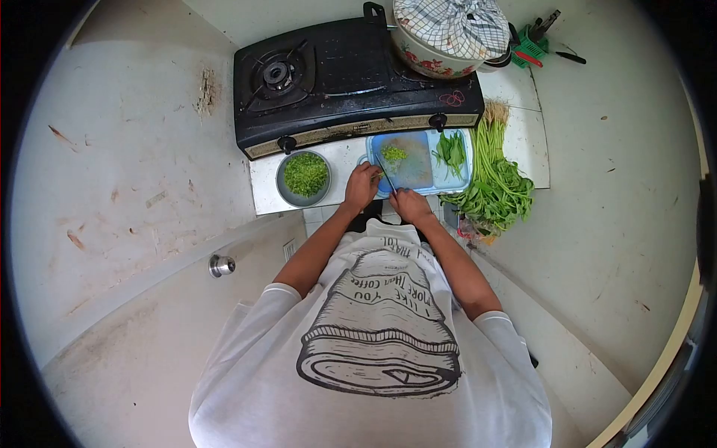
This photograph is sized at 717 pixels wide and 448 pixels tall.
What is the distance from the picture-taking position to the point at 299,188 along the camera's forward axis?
0.651 metres

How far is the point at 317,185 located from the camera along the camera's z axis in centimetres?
65.3

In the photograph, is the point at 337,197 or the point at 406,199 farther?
the point at 337,197

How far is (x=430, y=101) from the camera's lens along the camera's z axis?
1.685ft

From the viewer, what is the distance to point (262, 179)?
67.8 cm

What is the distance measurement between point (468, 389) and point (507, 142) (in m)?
0.760

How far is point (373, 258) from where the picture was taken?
0.418m

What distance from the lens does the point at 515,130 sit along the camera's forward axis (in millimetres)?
625

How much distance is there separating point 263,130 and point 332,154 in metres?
0.223

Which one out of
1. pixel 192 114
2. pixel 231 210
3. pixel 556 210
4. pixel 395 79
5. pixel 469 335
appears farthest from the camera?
pixel 556 210

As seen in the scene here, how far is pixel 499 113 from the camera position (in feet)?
1.886

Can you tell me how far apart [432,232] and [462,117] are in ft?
1.184

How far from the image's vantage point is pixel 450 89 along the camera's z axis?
49.3cm

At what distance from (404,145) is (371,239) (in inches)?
12.92

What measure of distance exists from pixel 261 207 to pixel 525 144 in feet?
3.116

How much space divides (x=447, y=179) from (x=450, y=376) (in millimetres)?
585

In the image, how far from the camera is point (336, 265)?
1.343ft

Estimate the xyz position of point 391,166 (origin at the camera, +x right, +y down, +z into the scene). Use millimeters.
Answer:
(79, -191, 640)

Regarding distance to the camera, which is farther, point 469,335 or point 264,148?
point 264,148

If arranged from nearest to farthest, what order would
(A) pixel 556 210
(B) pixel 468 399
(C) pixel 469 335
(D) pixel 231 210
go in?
(B) pixel 468 399 < (C) pixel 469 335 < (D) pixel 231 210 < (A) pixel 556 210

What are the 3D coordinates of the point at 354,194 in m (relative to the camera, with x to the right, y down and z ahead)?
(-0.022, -0.094, 0.558)

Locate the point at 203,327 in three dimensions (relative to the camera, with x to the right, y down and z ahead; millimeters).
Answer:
(-443, 262, 484)
